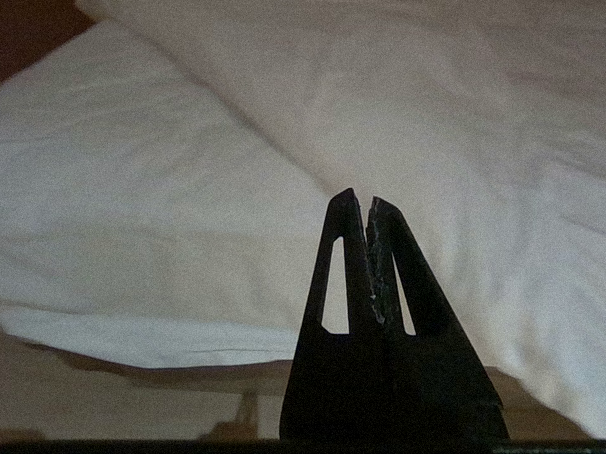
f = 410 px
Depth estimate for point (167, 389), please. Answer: 88.7 centimetres.
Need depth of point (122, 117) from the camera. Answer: 59.6 centimetres.
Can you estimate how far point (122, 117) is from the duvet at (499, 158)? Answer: 50.6 centimetres.
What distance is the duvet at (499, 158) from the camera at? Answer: 45.8 centimetres.
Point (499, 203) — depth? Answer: 40.3 centimetres.
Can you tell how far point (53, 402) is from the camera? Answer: 88.3 centimetres.
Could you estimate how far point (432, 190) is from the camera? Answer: 40.4 centimetres.
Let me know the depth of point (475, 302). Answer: 38.6 centimetres.
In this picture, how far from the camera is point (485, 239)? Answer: 38.8 centimetres.
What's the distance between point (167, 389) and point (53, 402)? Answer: 23.0 centimetres.
